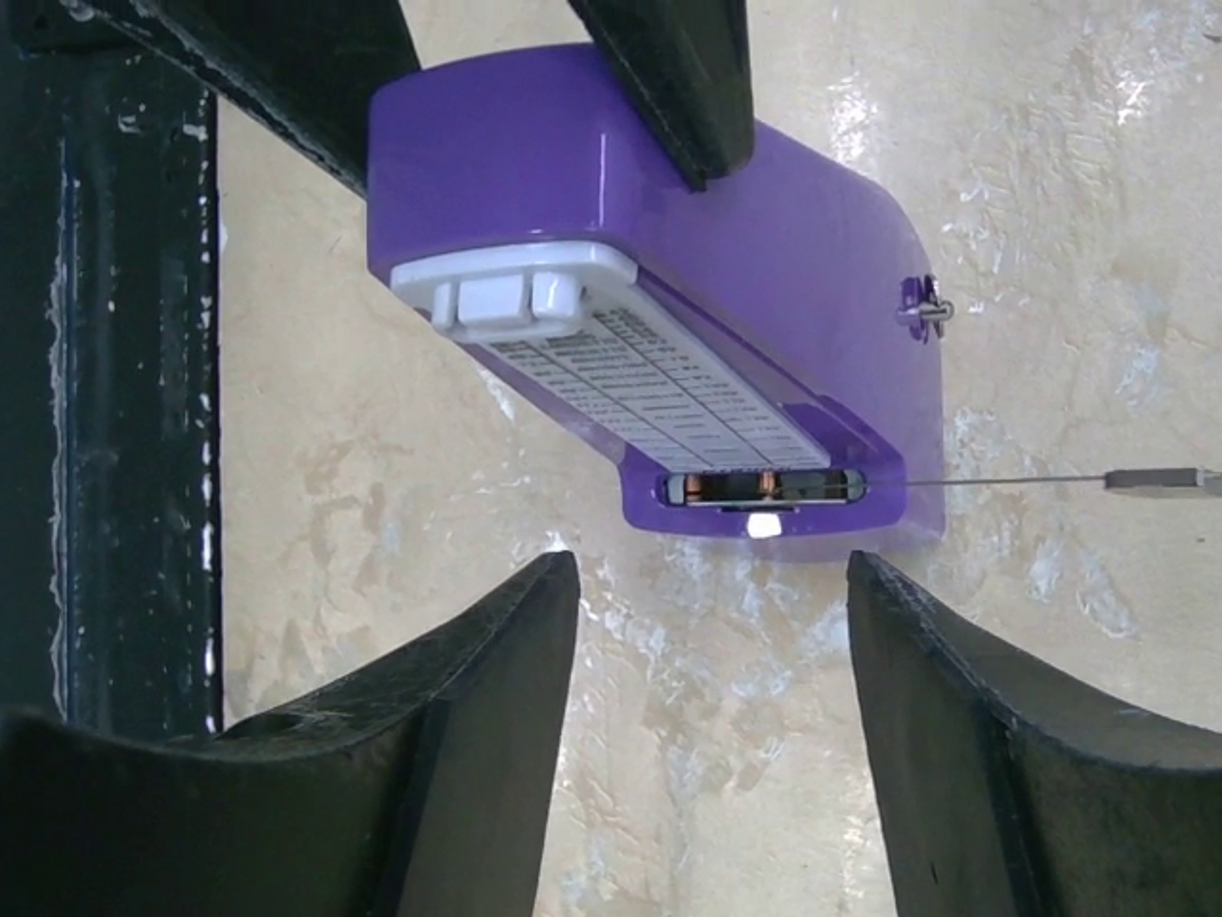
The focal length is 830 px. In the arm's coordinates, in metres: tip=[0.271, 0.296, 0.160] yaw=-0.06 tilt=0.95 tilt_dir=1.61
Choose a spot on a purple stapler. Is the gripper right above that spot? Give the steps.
Purple stapler: pixel (709, 323)
Going straight down, the gripper lands at: (764, 597)
Gap right in the picture ≈ 0.005 m (measured in the arm's xy plane; from this camera angle, the point appears left of the landing spot)
Gap up in the picture ≈ 0.043 m
Picture right, in the arm's axes = (cos(yaw), sin(yaw)) = (cos(-0.06), sin(-0.06)) = (0.998, -0.060)
Picture up, in the arm's axes = (-sin(yaw), cos(yaw)) = (0.060, 0.998)
Move = gap right * picture right + gap up * picture up = 0.005 * (0.998, -0.060) + 0.043 * (0.060, 0.998) = (0.008, 0.043) m
New position = tip + move = (0.271, 0.296) + (0.008, 0.043) = (0.279, 0.339) m
Length of the move = sqrt(0.008^2 + 0.043^2) = 0.044 m
Lined up (within 0.02 m)? 0.044 >= 0.02, so no
